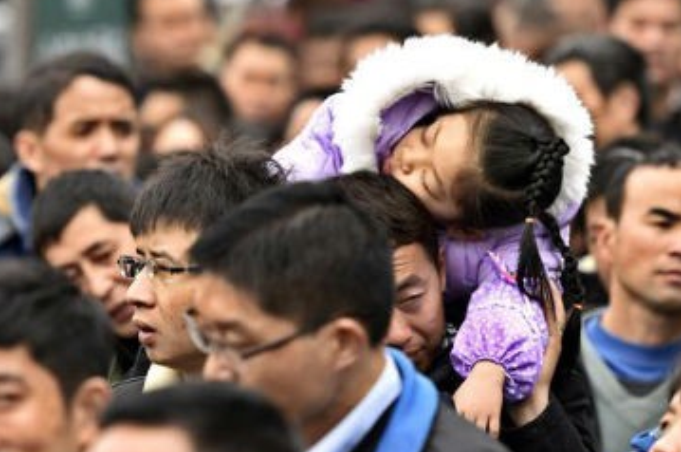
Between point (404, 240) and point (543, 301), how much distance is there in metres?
0.36

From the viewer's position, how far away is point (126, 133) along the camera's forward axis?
8942mm

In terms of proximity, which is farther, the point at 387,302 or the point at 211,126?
the point at 211,126

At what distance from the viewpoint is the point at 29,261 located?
5010 millimetres

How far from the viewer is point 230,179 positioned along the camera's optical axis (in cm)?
600

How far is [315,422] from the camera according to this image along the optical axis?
480 centimetres

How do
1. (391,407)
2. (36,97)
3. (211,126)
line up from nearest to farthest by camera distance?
1. (391,407)
2. (36,97)
3. (211,126)

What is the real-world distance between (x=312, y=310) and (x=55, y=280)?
0.51 metres

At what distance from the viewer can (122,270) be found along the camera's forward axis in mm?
6506

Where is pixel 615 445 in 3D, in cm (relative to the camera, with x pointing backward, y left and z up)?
(-720, -75, -60)

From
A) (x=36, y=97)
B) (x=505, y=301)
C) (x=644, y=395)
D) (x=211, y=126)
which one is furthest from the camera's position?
(x=211, y=126)

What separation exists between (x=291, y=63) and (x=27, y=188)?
4.26m

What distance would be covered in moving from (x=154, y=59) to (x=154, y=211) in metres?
6.83

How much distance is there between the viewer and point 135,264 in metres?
6.18

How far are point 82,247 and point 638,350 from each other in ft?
5.29

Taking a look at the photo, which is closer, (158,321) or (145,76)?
(158,321)

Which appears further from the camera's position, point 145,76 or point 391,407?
point 145,76

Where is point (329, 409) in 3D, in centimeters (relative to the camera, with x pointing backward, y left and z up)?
(-477, 2, -33)

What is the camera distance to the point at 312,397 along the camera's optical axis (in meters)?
4.73

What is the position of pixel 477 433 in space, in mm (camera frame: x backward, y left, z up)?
(-4823, -251, -382)

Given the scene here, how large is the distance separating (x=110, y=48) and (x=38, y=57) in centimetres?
49

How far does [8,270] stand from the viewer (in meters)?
4.85

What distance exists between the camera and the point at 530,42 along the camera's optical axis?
12559 millimetres
